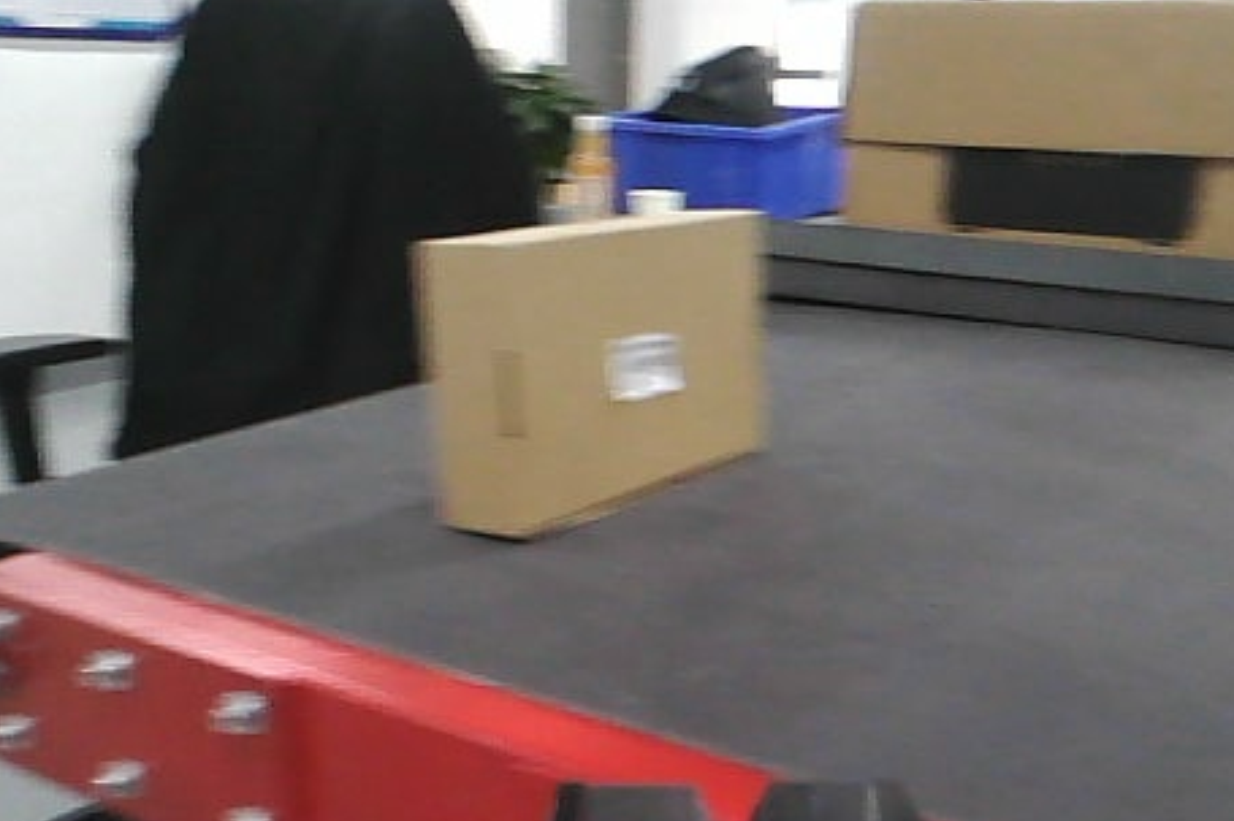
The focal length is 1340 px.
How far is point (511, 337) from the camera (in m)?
0.653
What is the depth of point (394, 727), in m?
0.498
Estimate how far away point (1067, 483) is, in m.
0.820
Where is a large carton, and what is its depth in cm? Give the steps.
Position in the image: (595, 350)
Endpoints: (585, 222), (613, 505)
Apparent size = sqrt((613 - 585)^2 + (505 - 222)^2) = 284 px
Actual size: about 15.5 cm
Distance = focal length * actual size / apparent size = 1340 * 15.5 / 284 = 73.1 cm
